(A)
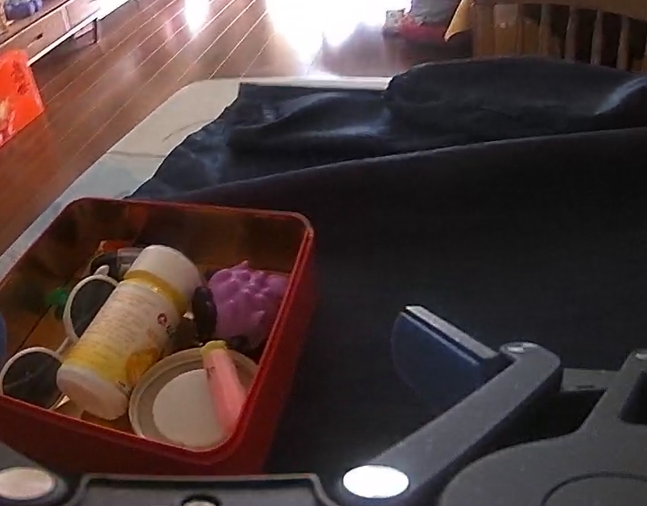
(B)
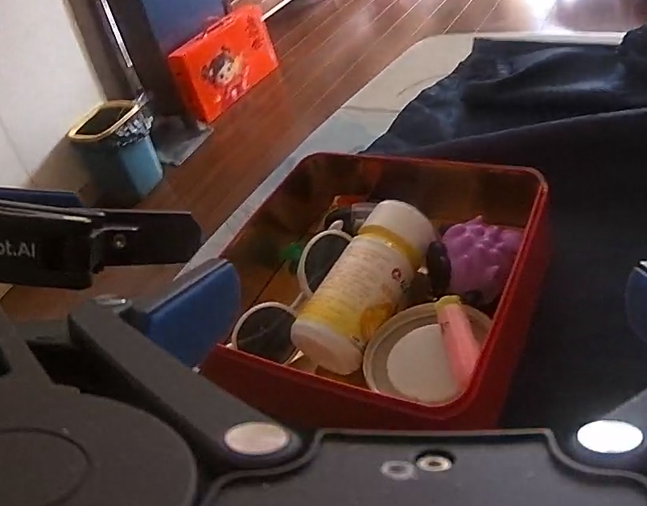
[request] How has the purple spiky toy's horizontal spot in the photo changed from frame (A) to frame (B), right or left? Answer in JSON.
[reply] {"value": "right"}
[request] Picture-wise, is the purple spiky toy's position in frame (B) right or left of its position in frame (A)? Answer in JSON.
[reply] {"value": "right"}
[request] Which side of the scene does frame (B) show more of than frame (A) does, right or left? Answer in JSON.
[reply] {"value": "left"}
